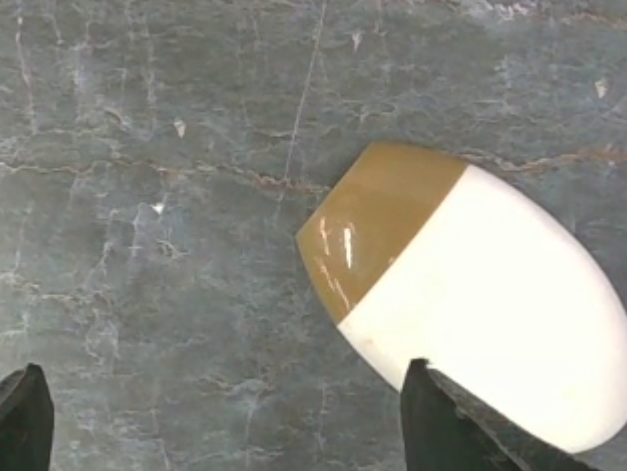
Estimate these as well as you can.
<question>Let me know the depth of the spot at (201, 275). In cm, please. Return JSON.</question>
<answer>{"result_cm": 25}</answer>
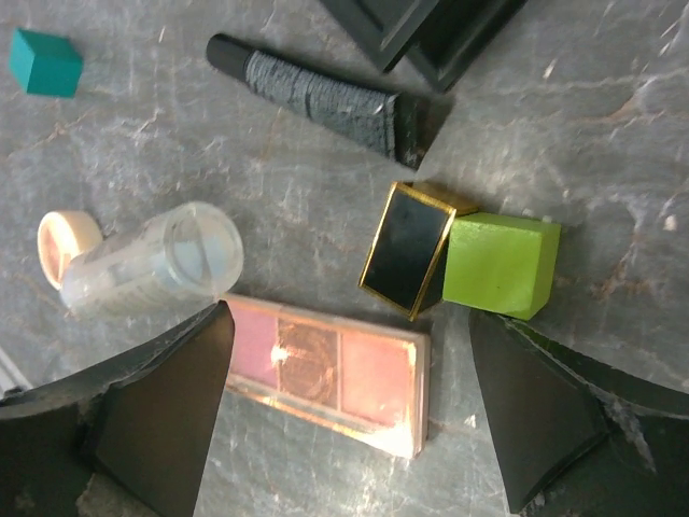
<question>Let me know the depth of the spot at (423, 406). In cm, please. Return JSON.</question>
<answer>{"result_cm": 17}</answer>
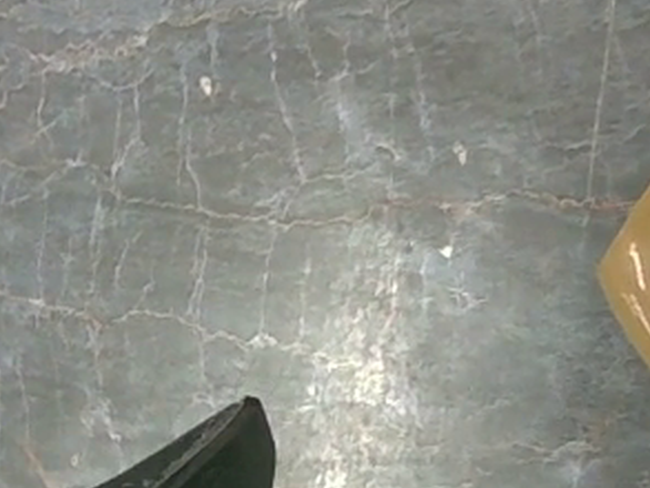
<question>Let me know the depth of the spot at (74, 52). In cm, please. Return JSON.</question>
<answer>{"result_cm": 28}</answer>
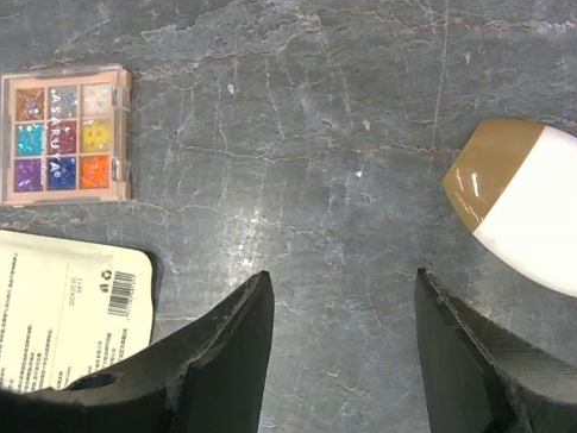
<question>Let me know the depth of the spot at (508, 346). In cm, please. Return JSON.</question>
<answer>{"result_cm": 9}</answer>
